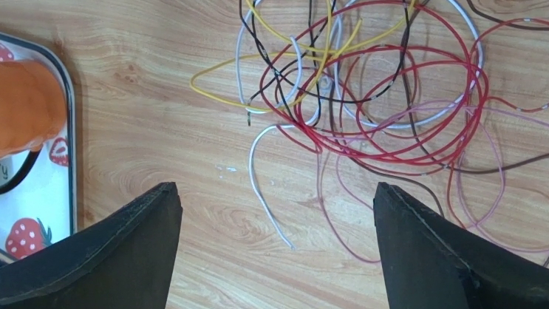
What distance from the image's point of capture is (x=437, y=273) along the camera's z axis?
88 millimetres

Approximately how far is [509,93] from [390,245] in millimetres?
192

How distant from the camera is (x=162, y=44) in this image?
386 millimetres

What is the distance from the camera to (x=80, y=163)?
479mm

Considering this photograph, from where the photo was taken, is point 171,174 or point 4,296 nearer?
point 4,296

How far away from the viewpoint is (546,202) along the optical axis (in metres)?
0.283

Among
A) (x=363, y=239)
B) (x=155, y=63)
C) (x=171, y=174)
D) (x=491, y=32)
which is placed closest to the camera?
(x=491, y=32)

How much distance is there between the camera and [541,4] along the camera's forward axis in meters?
0.254

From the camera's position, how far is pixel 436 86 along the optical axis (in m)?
0.293

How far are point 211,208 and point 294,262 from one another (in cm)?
8.5

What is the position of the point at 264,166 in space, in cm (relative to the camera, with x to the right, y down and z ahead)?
(-0.8, 0.9, 37.3)

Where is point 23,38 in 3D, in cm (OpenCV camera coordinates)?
(-24.9, -11.5, 46.7)

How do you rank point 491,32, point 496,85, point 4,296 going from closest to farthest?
point 4,296
point 491,32
point 496,85

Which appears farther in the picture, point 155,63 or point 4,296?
point 155,63

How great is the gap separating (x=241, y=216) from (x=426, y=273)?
31.0 cm

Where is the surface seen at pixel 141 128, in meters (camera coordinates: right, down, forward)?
(-0.118, -0.023, 0.425)

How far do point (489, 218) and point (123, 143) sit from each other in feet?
1.028

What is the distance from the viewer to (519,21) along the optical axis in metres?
0.261

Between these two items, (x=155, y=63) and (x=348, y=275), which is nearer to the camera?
(x=348, y=275)

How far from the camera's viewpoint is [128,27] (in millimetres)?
399

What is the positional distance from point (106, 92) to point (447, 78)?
29.6 centimetres

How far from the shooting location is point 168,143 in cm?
41.5

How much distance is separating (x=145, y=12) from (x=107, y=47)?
2.23 inches
